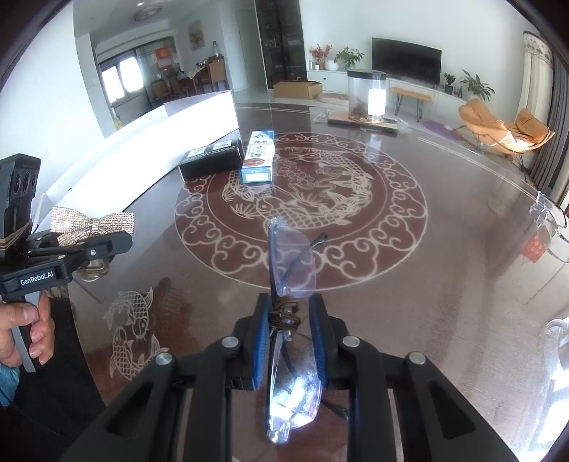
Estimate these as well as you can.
Operator: From the camera, how far is the spot at pixel column 139, row 162? [m]
Robot: 0.287 meters
Operator: From the camera, how far is the spot at pixel column 439, row 214? [m]
Robot: 0.217 meters
Operator: From the camera, how far is the spot at pixel column 295, row 423? [m]
Robot: 0.097 meters
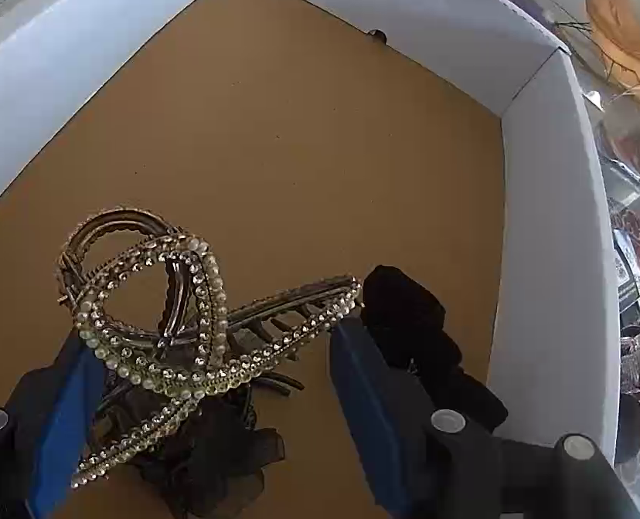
Operator: From the camera, how far is the spot at pixel column 586, row 100? [m]
Robot: 0.553 meters
Operator: From the camera, how far is the spot at pixel column 32, row 236? [m]
Robot: 0.180 meters
Operator: From the camera, how far is the spot at pixel column 319, row 370? [m]
Robot: 0.220 meters
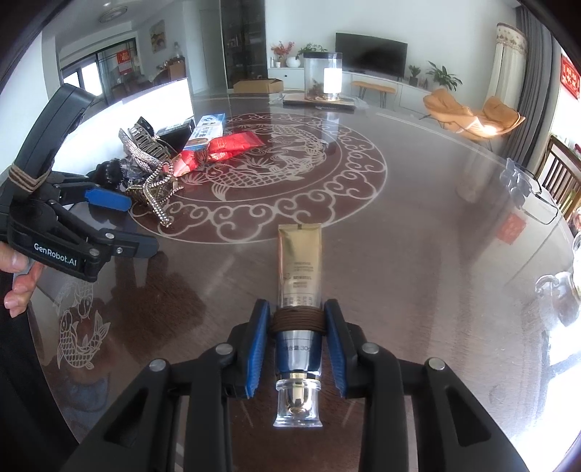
Operator: From the camera, how far is the spot at pixel column 152, row 289? [m]
Robot: 0.134 meters
Operator: From the camera, how far is the spot at pixel column 435, row 236? [m]
Robot: 0.163 meters
Operator: From the camera, how far is the spot at pixel column 250, row 206? [m]
Robot: 0.186 meters
